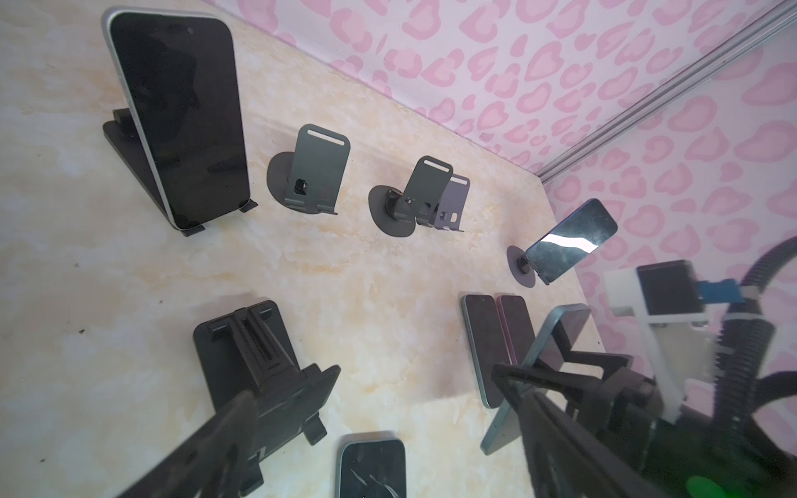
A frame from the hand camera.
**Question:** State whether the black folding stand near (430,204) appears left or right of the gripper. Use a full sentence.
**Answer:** To grasp the black folding stand near (430,204), the jaws have to slide right.

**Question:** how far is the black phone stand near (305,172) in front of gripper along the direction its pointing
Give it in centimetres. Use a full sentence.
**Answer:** In the pointing direction, the distance still to close between the jaws and the black phone stand near (305,172) is 24.1 centimetres.

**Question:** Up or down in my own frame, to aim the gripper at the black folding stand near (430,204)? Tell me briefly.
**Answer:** The gripper should go down.

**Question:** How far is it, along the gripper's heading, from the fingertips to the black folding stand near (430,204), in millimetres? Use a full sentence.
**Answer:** The approach-axis offset between the TCP and the black folding stand near (430,204) is 303 millimetres.

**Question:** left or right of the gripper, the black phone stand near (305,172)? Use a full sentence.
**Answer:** To grasp the black phone stand near (305,172), the jaws have to slide left.

